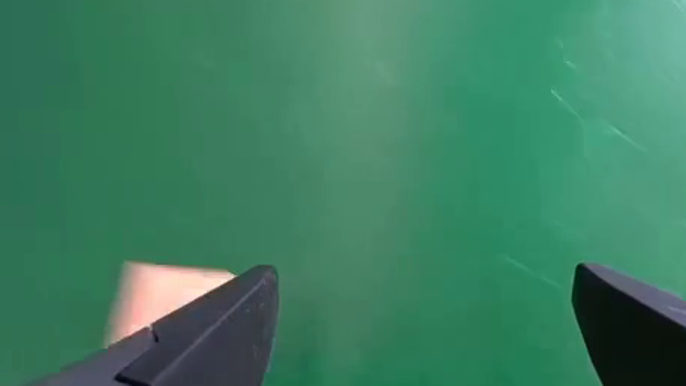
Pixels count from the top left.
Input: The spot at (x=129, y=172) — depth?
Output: The z-distance from the camera to the spot at (x=129, y=172) is 16.1 cm.
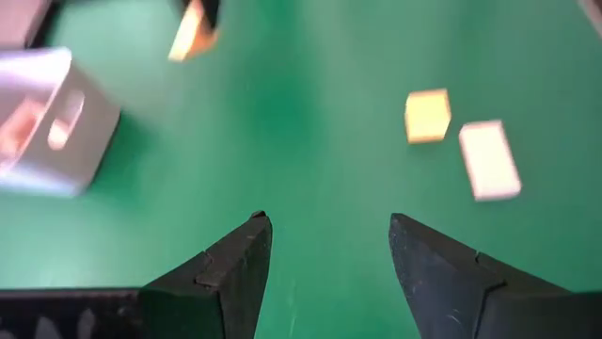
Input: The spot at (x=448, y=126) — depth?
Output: The z-distance from the camera to the spot at (x=448, y=126) is 27.6 cm.
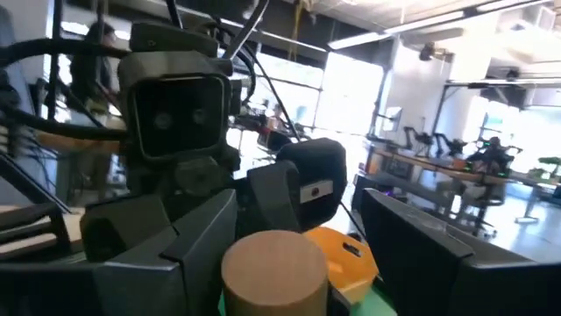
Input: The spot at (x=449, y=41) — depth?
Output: The z-distance from the camera to the spot at (x=449, y=41) is 422.1 cm.
